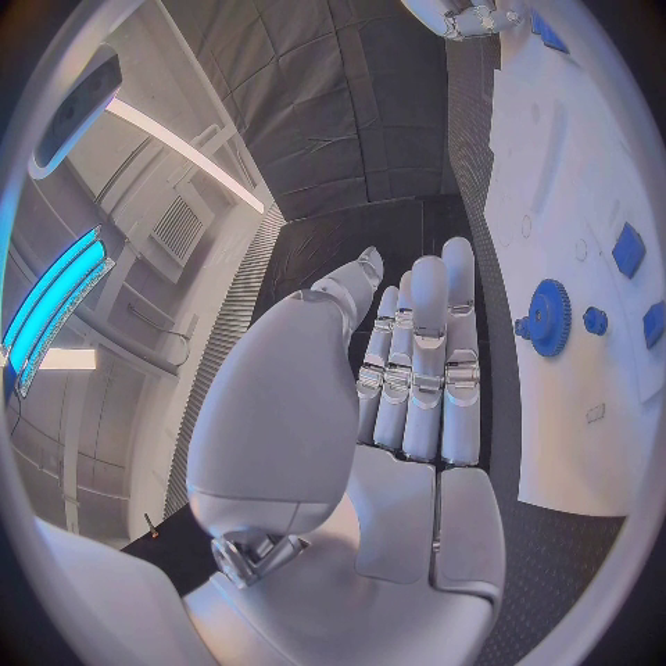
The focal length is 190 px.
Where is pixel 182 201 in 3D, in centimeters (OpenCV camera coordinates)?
(-148.4, -101.3, 127.0)

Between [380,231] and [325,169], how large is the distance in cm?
48.2

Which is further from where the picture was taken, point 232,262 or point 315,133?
point 232,262

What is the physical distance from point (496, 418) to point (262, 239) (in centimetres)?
168.3

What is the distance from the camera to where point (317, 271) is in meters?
1.03

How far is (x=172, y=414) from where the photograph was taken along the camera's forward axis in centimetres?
103.2

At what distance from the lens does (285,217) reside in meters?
1.38

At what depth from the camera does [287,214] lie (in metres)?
1.34

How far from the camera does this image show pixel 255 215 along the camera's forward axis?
1.68m

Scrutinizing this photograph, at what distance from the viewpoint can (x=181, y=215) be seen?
1.28 meters

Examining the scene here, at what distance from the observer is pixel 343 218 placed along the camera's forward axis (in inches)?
44.55

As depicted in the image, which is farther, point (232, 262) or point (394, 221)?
point (232, 262)

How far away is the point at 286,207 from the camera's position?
1.30 metres

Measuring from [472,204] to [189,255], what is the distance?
6.810 feet

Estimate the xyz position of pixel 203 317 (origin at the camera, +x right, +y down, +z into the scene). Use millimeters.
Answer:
(-1083, -107, 1292)

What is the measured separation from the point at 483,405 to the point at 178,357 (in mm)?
1962

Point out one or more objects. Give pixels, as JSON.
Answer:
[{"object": "gear", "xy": [551, 317]}]
